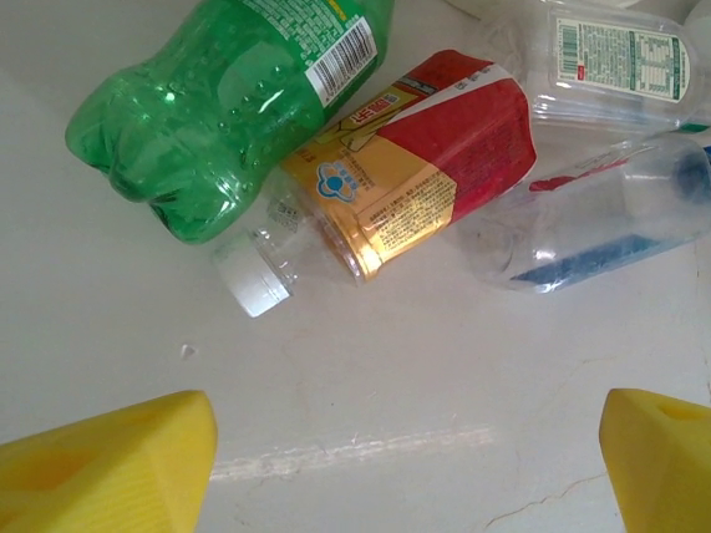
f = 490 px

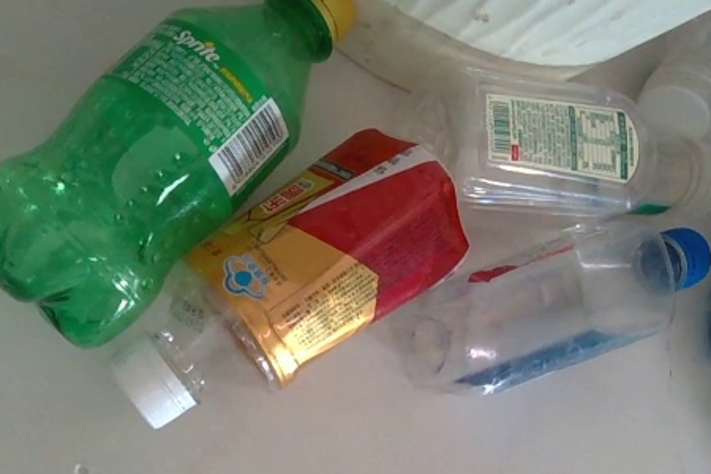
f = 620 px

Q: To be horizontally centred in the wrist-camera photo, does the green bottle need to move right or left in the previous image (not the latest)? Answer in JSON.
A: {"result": "right"}
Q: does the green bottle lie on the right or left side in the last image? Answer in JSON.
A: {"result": "left"}
